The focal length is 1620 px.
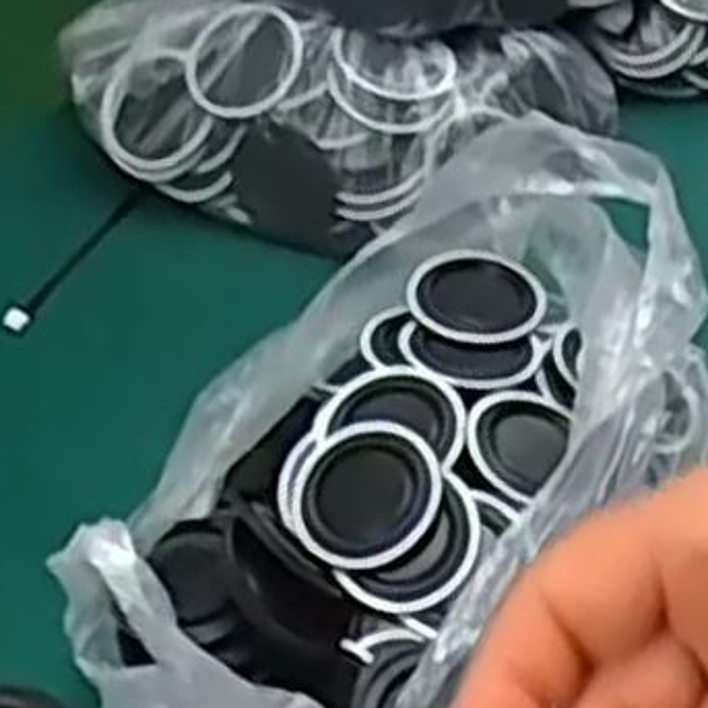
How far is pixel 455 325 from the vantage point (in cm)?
45.9

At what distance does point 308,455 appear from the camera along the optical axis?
0.43 m

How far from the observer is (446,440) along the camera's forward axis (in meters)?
0.42

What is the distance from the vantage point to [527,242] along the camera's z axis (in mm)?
463

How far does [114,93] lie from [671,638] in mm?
312

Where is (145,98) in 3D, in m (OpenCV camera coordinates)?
(-0.066, -0.082, 0.528)

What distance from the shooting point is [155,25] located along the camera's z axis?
53.5 centimetres

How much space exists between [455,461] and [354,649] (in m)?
0.05

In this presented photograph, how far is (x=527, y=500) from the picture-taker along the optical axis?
1.345 feet

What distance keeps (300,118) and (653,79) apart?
136mm

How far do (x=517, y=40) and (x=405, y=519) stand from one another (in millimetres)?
193

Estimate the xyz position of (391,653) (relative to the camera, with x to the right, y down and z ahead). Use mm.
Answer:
(9, 74, 400)

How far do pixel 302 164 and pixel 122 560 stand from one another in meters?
0.22

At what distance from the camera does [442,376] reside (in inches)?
16.99

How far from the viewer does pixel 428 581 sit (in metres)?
0.40

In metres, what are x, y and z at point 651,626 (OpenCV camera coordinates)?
(0.053, 0.049, 0.284)

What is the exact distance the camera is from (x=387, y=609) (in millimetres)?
401

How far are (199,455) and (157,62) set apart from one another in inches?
6.33
